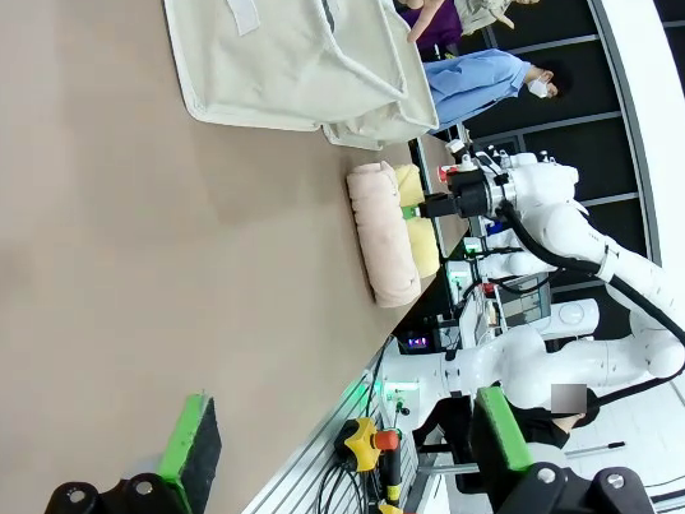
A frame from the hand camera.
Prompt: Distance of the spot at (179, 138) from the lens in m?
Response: 0.352 metres

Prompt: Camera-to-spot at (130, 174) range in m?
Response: 0.296 metres

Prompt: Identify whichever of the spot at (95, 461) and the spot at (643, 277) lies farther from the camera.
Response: the spot at (643, 277)

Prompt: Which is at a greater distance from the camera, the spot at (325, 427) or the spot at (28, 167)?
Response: the spot at (325, 427)

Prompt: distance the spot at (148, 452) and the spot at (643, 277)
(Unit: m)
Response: 0.794 metres

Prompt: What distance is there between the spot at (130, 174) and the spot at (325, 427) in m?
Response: 0.625 metres

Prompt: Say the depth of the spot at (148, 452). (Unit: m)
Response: 0.263 metres

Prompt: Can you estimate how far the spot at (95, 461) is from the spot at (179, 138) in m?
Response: 0.250 metres

